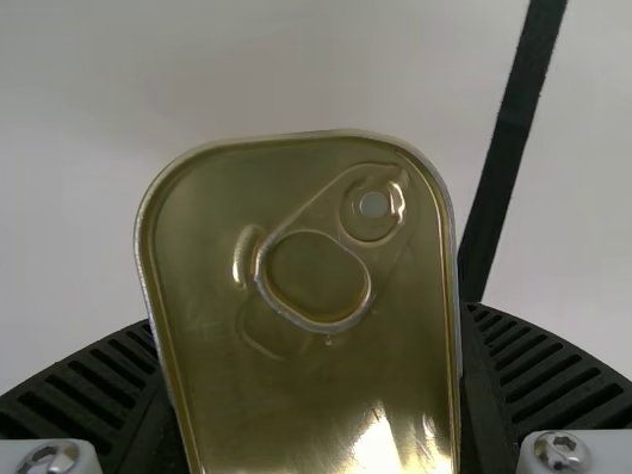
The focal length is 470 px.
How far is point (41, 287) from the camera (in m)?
0.20
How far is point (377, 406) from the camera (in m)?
0.09
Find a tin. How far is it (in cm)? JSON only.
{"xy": [333, 455], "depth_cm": 9.0}
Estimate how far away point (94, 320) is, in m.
0.21
